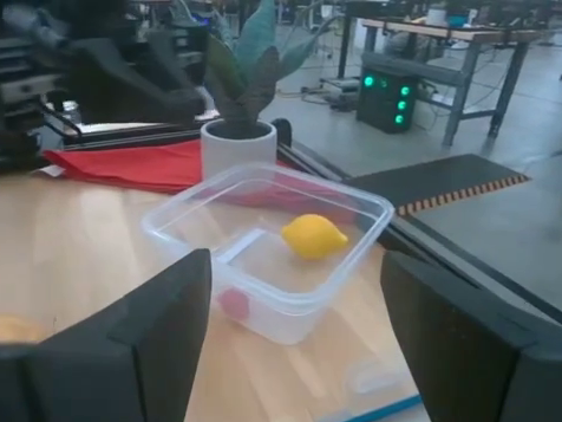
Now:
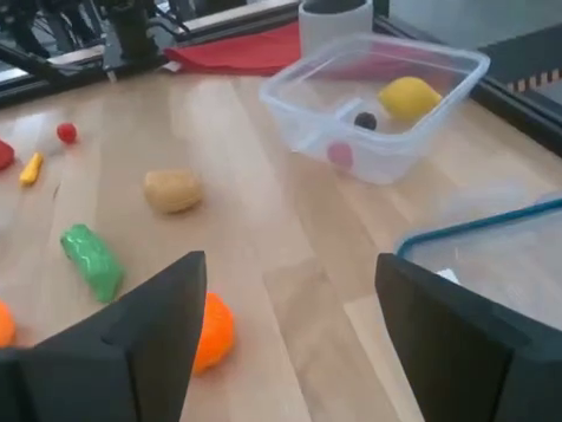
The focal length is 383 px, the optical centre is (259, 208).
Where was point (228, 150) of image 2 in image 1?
[100, 284]
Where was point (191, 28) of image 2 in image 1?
[85, 132]
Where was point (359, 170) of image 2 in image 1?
[259, 325]
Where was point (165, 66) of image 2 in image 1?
[43, 170]
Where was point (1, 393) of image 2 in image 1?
on the gripper
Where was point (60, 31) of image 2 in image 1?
out of view
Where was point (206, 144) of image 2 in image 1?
[72, 274]
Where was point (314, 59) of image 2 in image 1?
[213, 185]
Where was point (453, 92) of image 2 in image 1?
[363, 241]
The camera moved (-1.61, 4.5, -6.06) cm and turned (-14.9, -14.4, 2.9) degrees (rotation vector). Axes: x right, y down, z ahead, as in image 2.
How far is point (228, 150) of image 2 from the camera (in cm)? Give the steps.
Match in image 1: (100, 284)
Lens distortion: small
Without the rotation = (100, 284) rotated by (14.9, 14.4, -2.9) degrees = (208, 186)
Shift in y = 186 - 150 = 36 px
Pixels from centre = 186 - 208 = -22 px
Depth = (focal length * move down - pixels from centre * move ahead) / shift = (383 * 4.5 - (-22) * (-6.06)) / 36 = (1723.5 - 133.32) / 36 = 1590.18 / 36 = 44.2 cm
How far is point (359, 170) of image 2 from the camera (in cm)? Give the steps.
Match in image 1: (259, 325)
Lens distortion: small
Without the rotation = (259, 325) rotated by (14.9, 14.4, -2.9) degrees = (359, 221)
Shift in y = 221 - 170 = 51 px
Pixels from centre = 221 - 208 = 13 px
Depth = (focal length * move down - pixels from centre * move ahead) / shift = (383 * 4.5 - 13 * (-6.06)) / 51 = (1723.5 - (-78.78)) / 51 = 1802.28 / 51 = 35.3 cm
